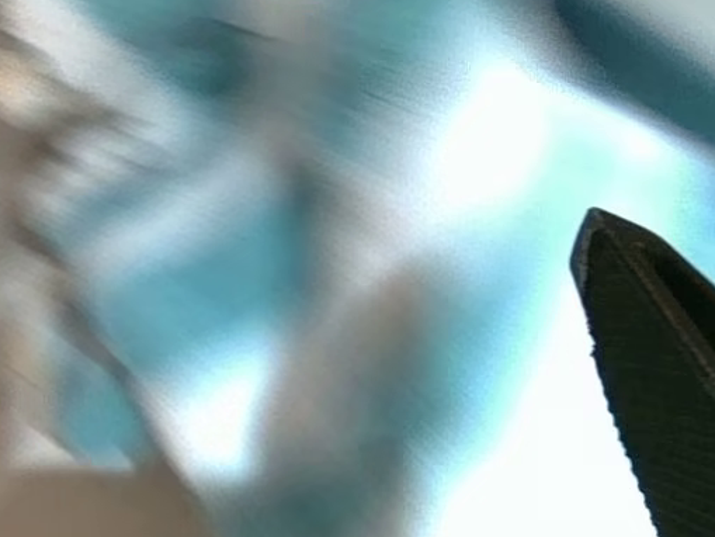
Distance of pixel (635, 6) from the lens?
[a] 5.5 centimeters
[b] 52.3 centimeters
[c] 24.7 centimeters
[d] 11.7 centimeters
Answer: c
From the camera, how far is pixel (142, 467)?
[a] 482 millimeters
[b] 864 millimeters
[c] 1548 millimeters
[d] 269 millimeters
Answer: d
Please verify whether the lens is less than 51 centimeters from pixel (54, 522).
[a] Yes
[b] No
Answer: a
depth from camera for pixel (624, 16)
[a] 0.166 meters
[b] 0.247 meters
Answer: b
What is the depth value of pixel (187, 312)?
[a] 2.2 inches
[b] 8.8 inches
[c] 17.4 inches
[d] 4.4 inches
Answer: b
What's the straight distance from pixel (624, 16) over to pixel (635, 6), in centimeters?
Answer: 0.3 centimeters.
